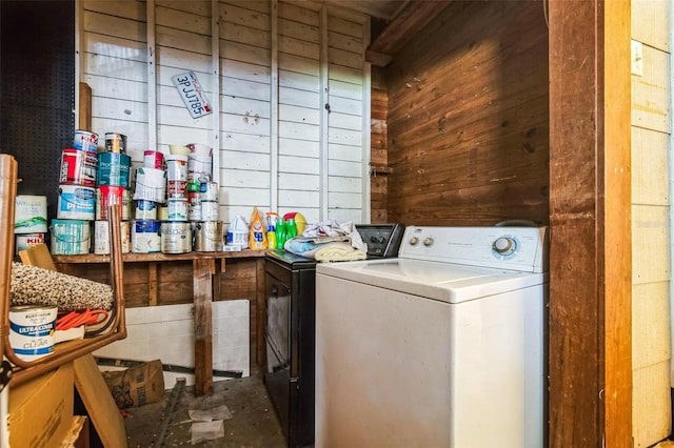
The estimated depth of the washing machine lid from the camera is 4.8 feet.
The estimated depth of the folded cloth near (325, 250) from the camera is 6.8 feet.
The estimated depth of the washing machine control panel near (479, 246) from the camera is 6.0 feet.
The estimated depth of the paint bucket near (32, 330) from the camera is 3.8 feet.
